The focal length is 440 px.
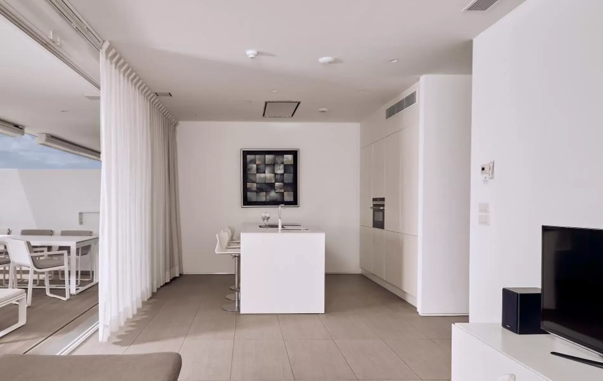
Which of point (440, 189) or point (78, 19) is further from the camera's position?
point (440, 189)

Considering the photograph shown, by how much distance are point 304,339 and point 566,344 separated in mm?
2074

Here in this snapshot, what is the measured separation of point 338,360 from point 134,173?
292 centimetres

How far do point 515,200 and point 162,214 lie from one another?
4455mm

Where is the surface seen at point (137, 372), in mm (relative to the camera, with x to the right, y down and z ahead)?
(-773, 857, 1977)

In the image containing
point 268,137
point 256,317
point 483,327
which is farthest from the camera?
point 268,137

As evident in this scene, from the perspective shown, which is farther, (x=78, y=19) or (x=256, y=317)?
(x=256, y=317)

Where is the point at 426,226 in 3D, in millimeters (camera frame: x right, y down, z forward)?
(1336, 398, 4943)

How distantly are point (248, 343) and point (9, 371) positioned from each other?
214 centimetres

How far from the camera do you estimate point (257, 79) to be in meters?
5.05

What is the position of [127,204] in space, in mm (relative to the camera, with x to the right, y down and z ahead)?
(-1778, 149, 4400)

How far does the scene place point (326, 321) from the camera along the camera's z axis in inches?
181

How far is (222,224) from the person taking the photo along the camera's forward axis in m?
7.41

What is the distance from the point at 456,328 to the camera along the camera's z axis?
2887mm

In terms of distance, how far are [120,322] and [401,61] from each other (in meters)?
3.72

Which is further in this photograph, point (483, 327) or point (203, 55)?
point (203, 55)

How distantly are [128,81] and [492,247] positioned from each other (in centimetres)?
377

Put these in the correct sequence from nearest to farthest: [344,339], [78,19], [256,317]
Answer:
[78,19] < [344,339] < [256,317]

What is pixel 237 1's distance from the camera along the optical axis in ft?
10.4

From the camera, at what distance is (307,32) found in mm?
3760

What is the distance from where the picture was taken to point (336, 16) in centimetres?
348

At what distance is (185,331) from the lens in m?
4.08

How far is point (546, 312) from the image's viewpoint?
101 inches
